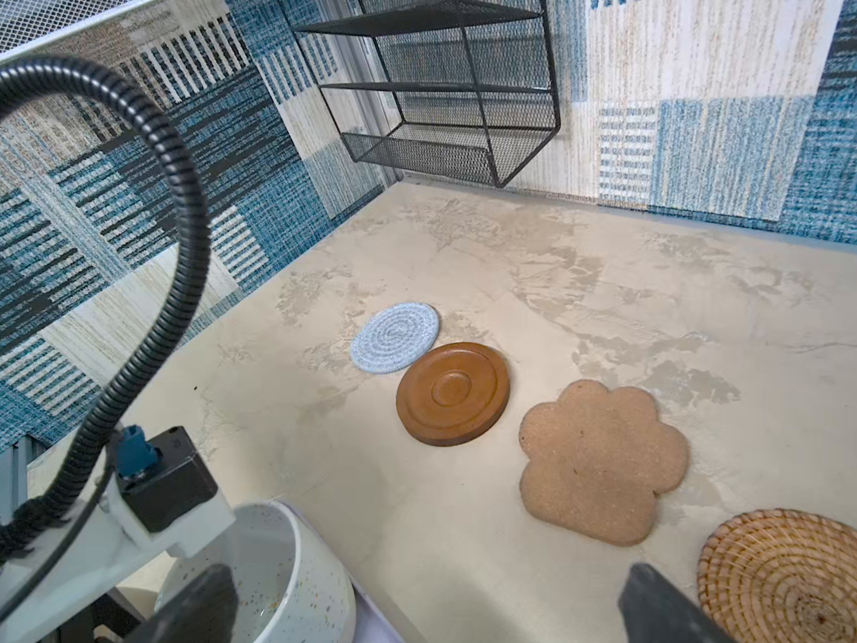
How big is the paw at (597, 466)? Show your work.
True size ≈ 11.8 cm
Endpoints: (575, 531), (625, 387)
Apparent size = √((625 − 575)² + (531 − 387)²) = 152 px
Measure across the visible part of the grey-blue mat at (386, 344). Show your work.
True size ≈ 10.8 cm
Endpoints: (358, 368), (432, 307)
Apparent size = √((432 − 358)² + (368 − 307)²) = 96 px
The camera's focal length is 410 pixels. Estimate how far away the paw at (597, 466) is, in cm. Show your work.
Depth = focal length × true size / apparent size = 410 × 11.8 / 152 = 31.8 cm
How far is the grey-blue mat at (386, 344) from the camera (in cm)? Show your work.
Depth = focal length × true size / apparent size = 410 × 10.8 / 96 = 46.1 cm
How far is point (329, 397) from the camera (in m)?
0.448
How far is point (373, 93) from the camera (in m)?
0.729
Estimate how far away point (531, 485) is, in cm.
30.6
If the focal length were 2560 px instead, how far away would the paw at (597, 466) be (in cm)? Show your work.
Depth = focal length × true size / apparent size = 2560 × 11.8 / 152 = 198.7 cm
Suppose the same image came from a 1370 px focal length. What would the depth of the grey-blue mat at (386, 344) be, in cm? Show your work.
Depth = focal length × true size / apparent size = 1370 × 10.8 / 96 = 154.1 cm
